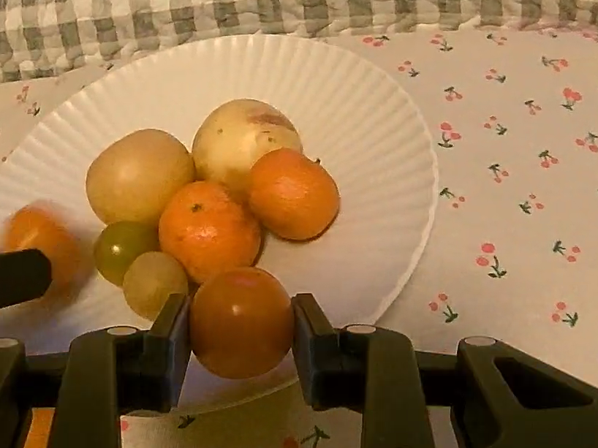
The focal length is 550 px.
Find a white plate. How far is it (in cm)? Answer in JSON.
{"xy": [355, 121], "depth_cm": 24.5}
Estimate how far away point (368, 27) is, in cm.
34.8
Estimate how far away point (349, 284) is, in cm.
18.5
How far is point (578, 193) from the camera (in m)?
0.229
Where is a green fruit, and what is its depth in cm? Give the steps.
Pixel: (120, 243)
Edge pixels: (98, 270), (145, 224)
Apparent size = √((145 − 98)² + (270 − 224)²) = 66 px
Actual size ≈ 2.8 cm
Distance = focal length × actual size ÷ apparent size = 550 × 2.8 ÷ 66 = 23.3 cm
